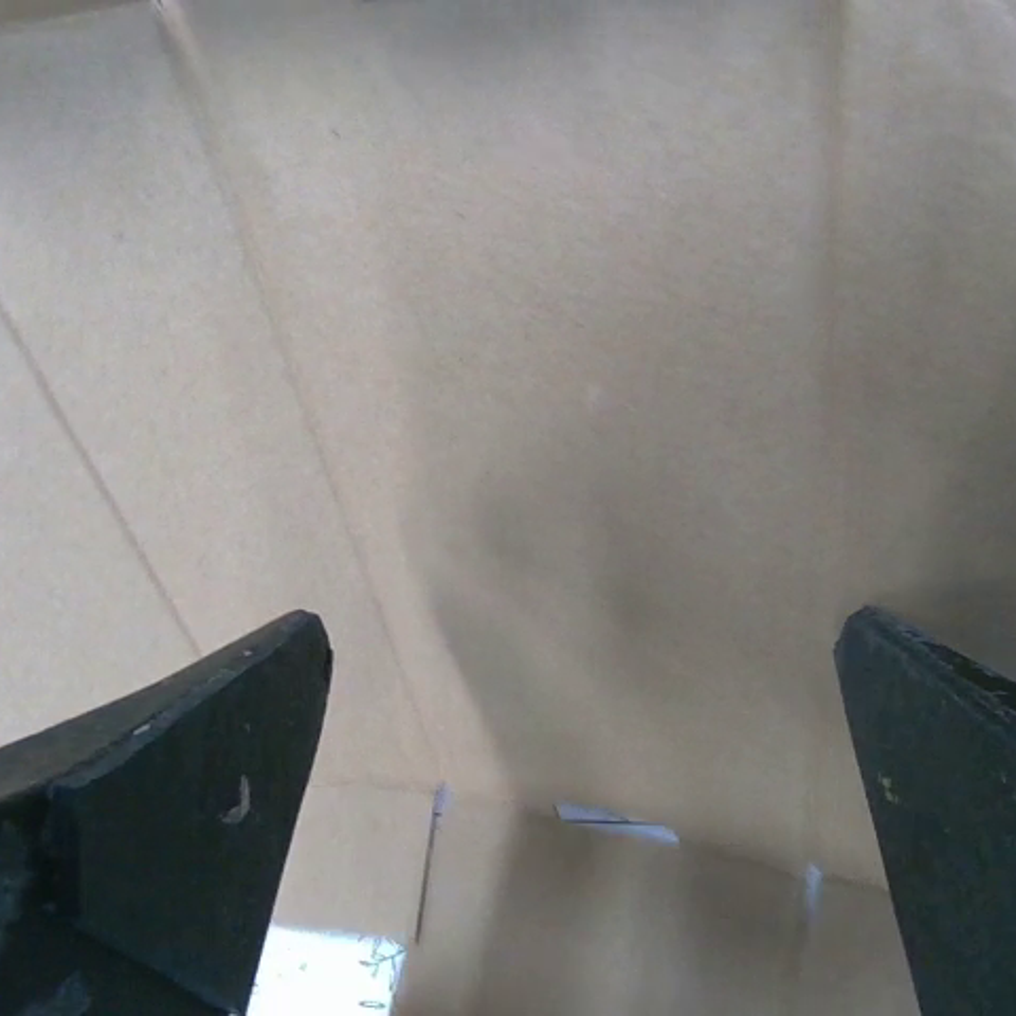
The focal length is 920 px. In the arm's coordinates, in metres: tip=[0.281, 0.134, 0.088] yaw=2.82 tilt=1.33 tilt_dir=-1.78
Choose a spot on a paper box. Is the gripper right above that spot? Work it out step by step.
Paper box: pixel (574, 337)
Going straight down, the gripper lands at: (622, 657)
Error right in the image ≈ 0.017 m, ignoring height (the point only appears left of the landing spot because of the viewpoint)
Error up in the image ≈ 0.027 m
Image right, in the arm's axes = (cos(yaw), sin(yaw)) = (cos(2.82), sin(2.82)) = (-0.949, 0.316)
Image up, in the arm's axes = (-sin(yaw), cos(yaw)) = (-0.316, -0.949)
Move = error right × image right + error up × image up = 0.017 × (-0.949, 0.316) + 0.027 × (-0.316, -0.949) = (-0.025, -0.020) m
New position = tip + move = (0.281, 0.134) + (-0.025, -0.020) = (0.256, 0.114) m
Length of the move = √((-0.025)² + (-0.020)²) = 0.032 m
Lined up (within 0.02 m)? 0.032 ≥ 0.02, so no
